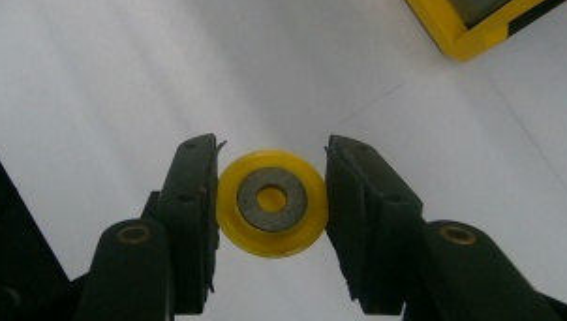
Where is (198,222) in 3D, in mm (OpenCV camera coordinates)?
(-16, 11, 74)

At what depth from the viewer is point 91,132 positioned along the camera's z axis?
11.35 inches

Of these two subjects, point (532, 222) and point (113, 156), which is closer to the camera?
point (113, 156)

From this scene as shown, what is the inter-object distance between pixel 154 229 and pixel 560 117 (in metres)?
0.35

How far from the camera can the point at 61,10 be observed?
0.960 feet

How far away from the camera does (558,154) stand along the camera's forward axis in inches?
12.95

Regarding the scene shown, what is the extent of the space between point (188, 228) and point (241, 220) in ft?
0.07

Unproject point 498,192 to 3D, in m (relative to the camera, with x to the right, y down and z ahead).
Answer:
(0.158, 0.024, 0.321)

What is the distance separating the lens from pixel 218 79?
11.97 inches

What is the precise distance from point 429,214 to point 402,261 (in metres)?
0.25

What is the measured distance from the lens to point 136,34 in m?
0.30

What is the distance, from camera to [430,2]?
0.30 metres

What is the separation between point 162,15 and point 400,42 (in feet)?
0.60

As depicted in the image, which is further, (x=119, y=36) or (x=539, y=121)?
(x=539, y=121)

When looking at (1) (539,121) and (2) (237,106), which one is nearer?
(2) (237,106)

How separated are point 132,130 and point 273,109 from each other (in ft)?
0.35

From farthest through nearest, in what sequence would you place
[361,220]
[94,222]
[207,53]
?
1. [207,53]
2. [94,222]
3. [361,220]

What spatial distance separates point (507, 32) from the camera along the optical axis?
0.28 m

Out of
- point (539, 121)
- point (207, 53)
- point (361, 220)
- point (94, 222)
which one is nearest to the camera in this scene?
point (361, 220)

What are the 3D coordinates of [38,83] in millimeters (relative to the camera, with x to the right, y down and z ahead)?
(-183, -58, 286)

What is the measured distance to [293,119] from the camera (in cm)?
30.8

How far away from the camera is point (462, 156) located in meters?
0.32

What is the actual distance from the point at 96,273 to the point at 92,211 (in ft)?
0.82
